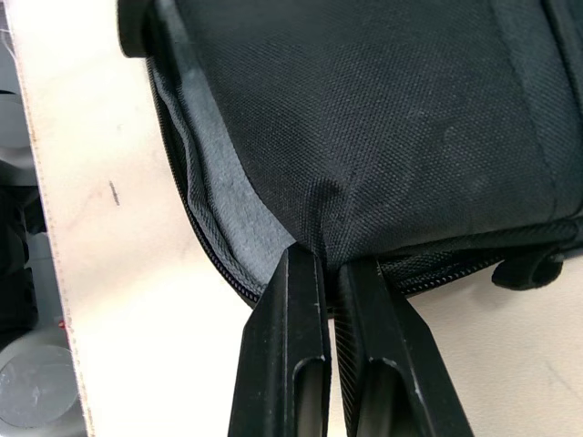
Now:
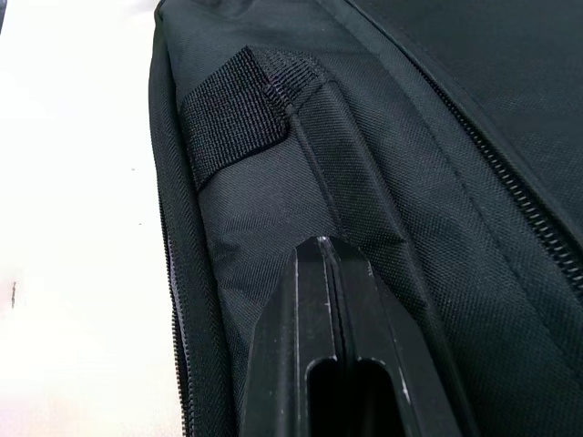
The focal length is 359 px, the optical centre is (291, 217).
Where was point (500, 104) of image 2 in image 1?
out of view
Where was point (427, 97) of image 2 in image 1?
out of view
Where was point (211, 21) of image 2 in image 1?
out of view
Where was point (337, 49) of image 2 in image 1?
out of view
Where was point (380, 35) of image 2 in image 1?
out of view
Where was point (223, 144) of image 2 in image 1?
out of view
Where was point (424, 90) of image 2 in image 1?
out of view
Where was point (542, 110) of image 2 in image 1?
out of view
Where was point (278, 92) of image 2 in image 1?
out of view
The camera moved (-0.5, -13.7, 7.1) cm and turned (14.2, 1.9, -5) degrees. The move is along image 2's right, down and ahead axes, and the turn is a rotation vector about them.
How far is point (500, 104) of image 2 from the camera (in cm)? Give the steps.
Match in image 1: out of view, so can't triangulate
Estimated depth ≈ 11.0 cm
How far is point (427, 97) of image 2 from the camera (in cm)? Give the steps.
Match in image 1: out of view, so can't triangulate
Estimated depth ≈ 10.7 cm
